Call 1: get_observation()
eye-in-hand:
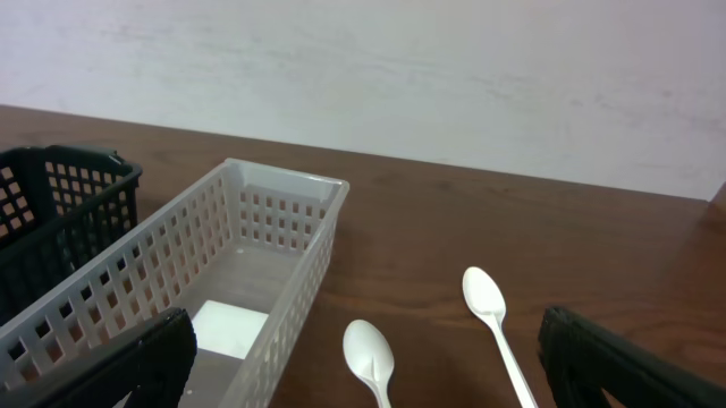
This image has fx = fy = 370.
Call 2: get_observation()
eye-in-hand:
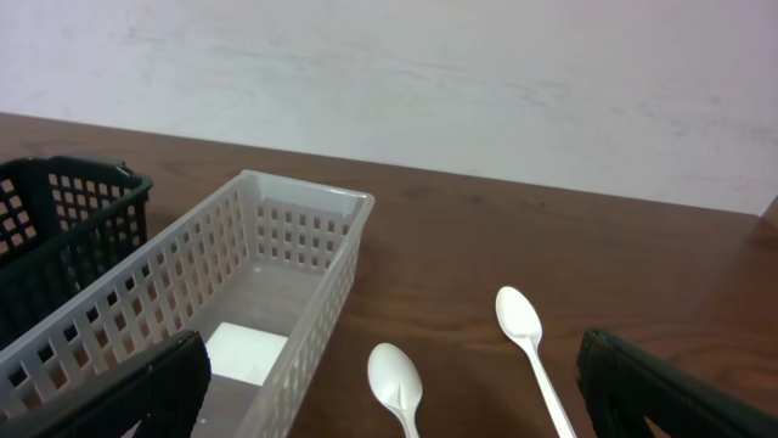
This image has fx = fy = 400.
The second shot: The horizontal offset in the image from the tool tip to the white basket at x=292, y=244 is 0.087 metres left.
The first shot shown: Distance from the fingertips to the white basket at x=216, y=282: 0.272 metres.
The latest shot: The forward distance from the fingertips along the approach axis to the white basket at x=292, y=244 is 0.247 metres.
